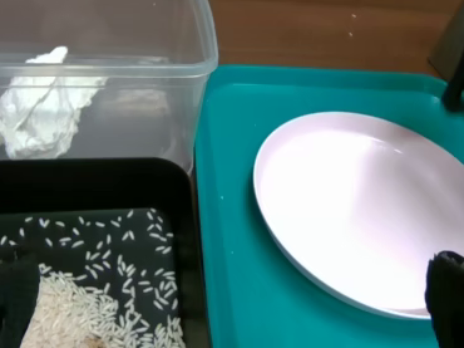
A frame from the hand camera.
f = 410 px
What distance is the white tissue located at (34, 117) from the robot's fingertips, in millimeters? roughly 205 mm
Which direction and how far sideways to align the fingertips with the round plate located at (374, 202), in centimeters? right: 11.0 cm
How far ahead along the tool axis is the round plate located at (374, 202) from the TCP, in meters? roughly 0.189 m
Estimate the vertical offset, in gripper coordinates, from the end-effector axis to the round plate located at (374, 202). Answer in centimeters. down: 12.4 cm
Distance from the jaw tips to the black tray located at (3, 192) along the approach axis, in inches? roughly 5.5 in
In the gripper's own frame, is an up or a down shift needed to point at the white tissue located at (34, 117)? down
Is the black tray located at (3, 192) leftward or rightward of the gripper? left
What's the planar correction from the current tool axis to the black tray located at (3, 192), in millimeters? left: 147 mm, down: 80 mm
